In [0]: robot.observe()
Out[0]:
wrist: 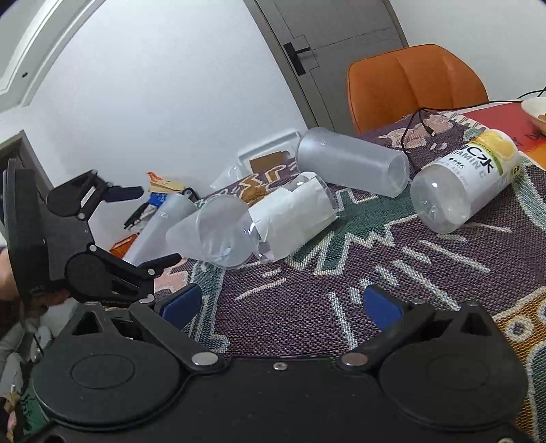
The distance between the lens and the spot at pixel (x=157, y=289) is 346 mm.
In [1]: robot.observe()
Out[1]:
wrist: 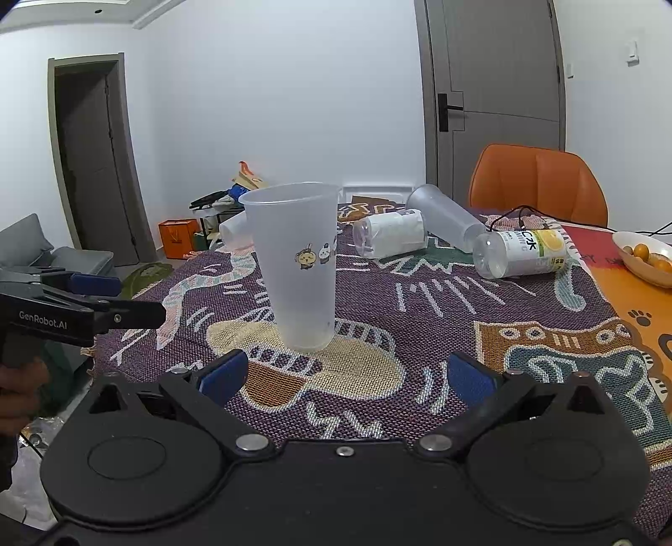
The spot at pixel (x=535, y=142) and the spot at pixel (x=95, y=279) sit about 1999 mm from each other.
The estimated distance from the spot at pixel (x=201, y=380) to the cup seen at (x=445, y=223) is 465 mm.
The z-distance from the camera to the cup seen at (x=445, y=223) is 488 mm.
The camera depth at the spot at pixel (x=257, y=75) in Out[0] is 1444 mm.
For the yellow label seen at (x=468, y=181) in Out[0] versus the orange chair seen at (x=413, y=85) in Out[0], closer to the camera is the yellow label.
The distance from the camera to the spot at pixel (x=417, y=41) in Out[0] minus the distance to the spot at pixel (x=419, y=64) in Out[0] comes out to 462 mm.
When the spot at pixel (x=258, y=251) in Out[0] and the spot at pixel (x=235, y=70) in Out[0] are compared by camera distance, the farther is the spot at pixel (x=235, y=70) in Out[0].
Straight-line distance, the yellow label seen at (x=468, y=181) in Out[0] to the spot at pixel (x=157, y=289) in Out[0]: 408 mm.
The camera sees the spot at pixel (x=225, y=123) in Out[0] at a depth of 1639 mm.
